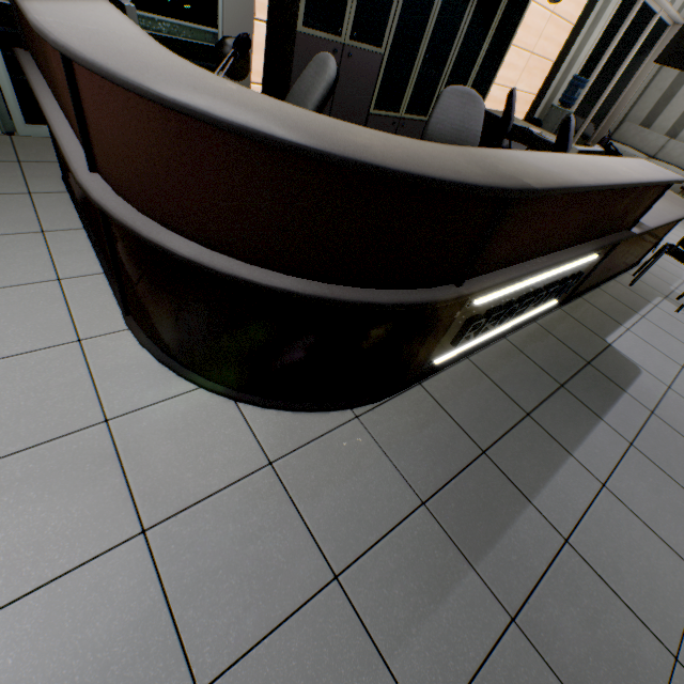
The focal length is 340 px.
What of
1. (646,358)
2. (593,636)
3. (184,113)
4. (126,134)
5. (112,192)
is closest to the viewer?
(184,113)

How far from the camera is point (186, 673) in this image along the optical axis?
1000 mm

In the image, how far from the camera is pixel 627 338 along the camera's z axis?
10.2 ft

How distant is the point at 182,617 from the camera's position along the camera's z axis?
1.08 meters

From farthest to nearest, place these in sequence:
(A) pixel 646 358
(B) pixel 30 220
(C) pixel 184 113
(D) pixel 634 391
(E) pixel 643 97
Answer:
(E) pixel 643 97
(A) pixel 646 358
(D) pixel 634 391
(B) pixel 30 220
(C) pixel 184 113

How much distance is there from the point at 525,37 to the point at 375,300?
6.79 metres

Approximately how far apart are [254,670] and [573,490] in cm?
168

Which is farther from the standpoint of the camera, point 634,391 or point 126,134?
point 634,391

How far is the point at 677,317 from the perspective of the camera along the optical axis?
12.2 feet

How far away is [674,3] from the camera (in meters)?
7.09

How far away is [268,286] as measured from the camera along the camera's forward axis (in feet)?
3.58

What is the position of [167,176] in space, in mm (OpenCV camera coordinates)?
(-525, -496, 1027)

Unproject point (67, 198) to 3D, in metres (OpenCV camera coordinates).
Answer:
(-1.94, -1.02, 2.42)

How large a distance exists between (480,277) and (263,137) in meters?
1.07

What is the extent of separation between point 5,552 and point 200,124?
1425 mm

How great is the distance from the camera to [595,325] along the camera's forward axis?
3.12m

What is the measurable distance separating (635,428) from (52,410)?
10.7ft

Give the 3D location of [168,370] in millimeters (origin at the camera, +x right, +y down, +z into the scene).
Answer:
(-852, 139, 1678)

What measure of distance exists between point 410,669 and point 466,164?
1655 mm

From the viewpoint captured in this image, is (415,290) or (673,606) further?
(673,606)

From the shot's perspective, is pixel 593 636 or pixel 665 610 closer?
pixel 593 636

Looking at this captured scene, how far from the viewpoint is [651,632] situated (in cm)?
141

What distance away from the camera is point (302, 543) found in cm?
131
